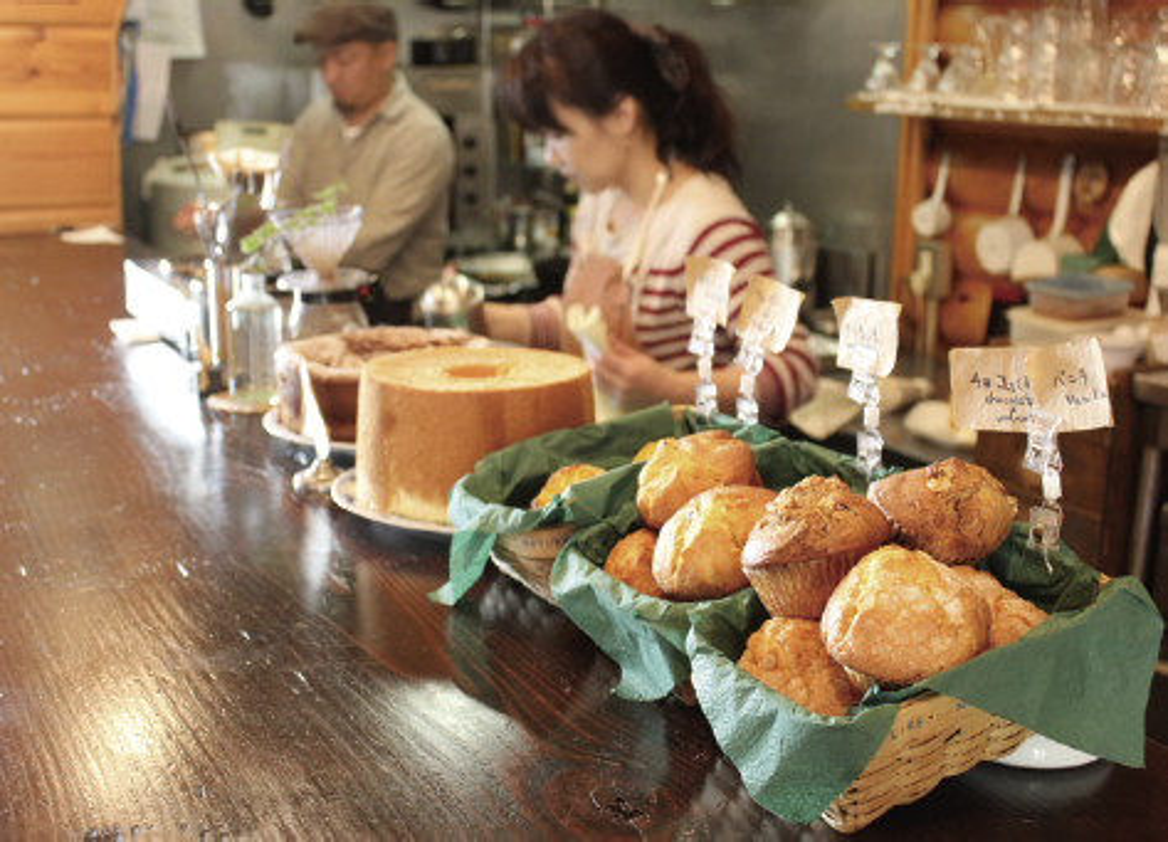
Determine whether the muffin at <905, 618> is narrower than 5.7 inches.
yes
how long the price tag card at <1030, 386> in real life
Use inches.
3.2 inches
